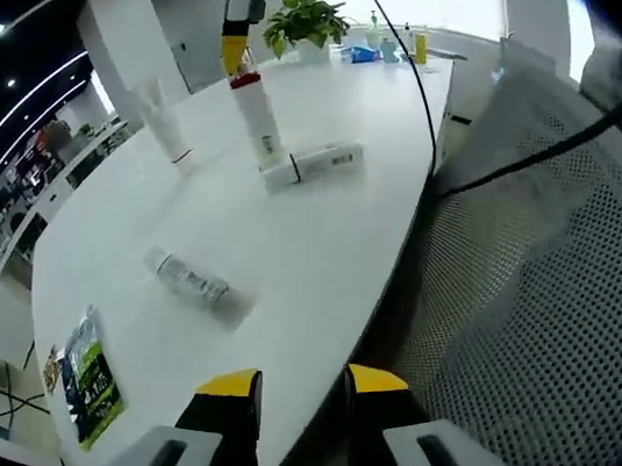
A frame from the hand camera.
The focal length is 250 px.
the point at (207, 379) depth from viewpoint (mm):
150
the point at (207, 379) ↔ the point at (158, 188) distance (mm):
345
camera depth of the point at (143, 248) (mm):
269
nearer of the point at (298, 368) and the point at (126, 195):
point at (298, 368)
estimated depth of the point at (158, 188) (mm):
366
